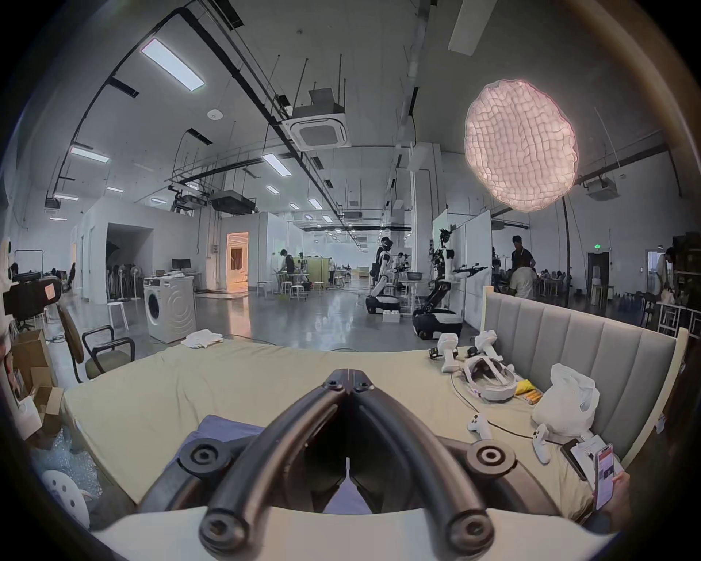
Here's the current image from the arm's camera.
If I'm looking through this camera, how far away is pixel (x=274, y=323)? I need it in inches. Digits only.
139.8
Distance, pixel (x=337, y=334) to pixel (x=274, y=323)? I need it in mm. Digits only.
1307
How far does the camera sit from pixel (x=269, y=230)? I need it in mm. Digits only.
6897
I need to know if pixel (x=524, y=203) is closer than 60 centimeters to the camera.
no
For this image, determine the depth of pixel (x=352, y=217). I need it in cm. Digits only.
810.8
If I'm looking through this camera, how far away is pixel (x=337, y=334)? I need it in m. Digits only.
3.019
